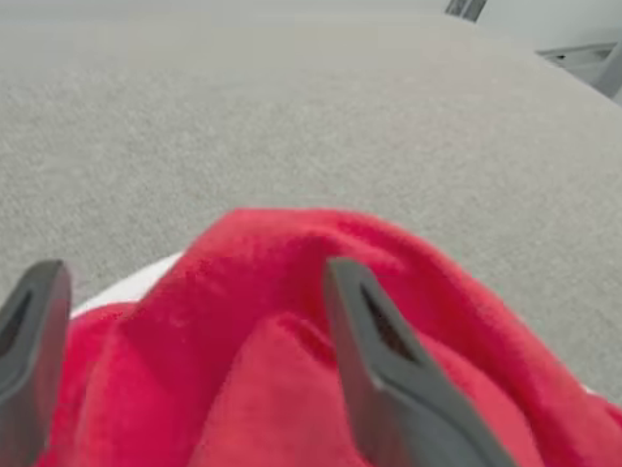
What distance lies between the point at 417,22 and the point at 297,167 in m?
0.283

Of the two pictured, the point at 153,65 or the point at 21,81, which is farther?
the point at 153,65

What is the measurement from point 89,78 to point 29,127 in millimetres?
53

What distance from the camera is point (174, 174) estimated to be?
24.3 cm

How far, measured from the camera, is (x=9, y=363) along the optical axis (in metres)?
0.076

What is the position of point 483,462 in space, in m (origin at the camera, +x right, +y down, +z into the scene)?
(0.018, 0.025, 0.071)

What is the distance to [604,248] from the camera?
32.7 cm

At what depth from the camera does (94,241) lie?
0.658 ft

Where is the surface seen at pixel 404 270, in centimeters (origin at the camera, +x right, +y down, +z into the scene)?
(1.7, 0.7, 12.1)

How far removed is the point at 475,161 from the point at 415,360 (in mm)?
274

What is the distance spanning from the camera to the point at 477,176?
331 millimetres

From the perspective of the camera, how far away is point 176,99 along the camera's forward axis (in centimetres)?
28.8

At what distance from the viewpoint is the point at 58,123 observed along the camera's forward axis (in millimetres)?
244

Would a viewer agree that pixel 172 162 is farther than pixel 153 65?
No

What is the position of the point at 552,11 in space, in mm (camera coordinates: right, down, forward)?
(512, -478, 1456)

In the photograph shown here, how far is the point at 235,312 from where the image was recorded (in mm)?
116

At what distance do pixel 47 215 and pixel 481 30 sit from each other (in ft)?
1.459

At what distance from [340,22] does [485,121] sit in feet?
0.430

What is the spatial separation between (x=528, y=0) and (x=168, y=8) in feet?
2.809

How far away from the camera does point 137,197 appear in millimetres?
225
